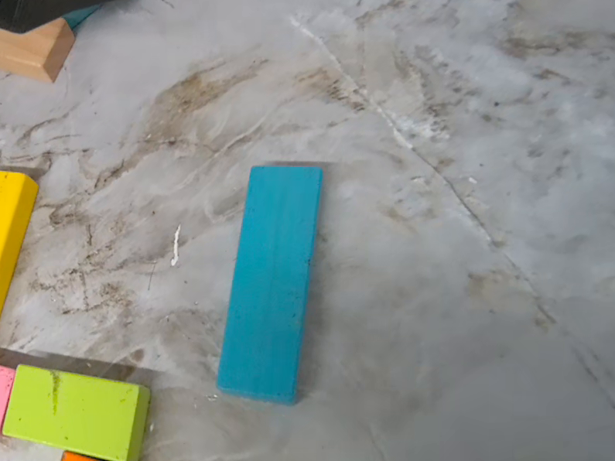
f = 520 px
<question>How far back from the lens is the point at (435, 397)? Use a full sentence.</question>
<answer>Relative to the camera, the point at (435, 397) sits at a depth of 206 millimeters.</answer>
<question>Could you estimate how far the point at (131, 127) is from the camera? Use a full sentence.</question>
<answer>The point at (131, 127) is at a depth of 258 millimeters.</answer>
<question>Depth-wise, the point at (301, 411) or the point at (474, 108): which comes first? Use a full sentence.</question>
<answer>Looking at the point at (301, 411) and the point at (474, 108), what sits nearer the lens is the point at (301, 411).</answer>
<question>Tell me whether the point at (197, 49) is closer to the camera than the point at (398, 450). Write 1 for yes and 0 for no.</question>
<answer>0</answer>
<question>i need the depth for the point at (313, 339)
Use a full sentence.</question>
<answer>The point at (313, 339) appears at a camera distance of 215 millimeters.</answer>
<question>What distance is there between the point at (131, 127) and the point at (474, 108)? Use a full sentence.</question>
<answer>The distance separating the point at (131, 127) and the point at (474, 108) is roughly 149 millimeters.</answer>
